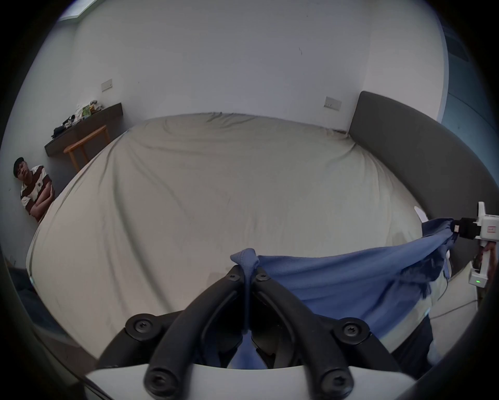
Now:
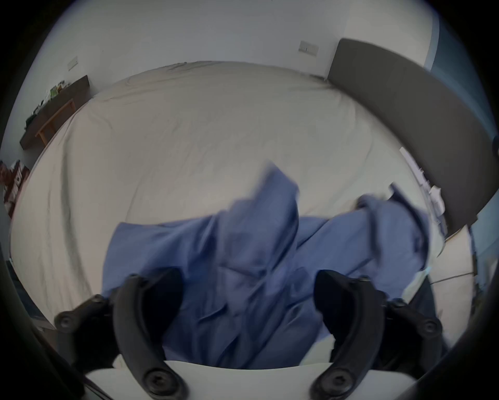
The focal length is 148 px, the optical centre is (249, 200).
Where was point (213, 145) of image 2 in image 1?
[288, 248]
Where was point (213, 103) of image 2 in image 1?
[274, 193]
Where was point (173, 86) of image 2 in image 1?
[225, 153]
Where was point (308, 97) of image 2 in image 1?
[341, 172]
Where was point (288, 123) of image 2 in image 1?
[333, 218]
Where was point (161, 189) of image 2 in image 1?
hidden
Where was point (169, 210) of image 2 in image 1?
hidden
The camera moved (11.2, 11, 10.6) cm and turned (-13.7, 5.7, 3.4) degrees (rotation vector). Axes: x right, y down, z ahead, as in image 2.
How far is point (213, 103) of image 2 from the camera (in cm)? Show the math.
Match in image 1: (274, 193)
Lens distortion: too large to triangulate
Depth by eye: about 29.9 cm
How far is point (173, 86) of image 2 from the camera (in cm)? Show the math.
Match in image 1: (225, 153)
Lens distortion: too large to triangulate
Depth by eye: about 38.1 cm
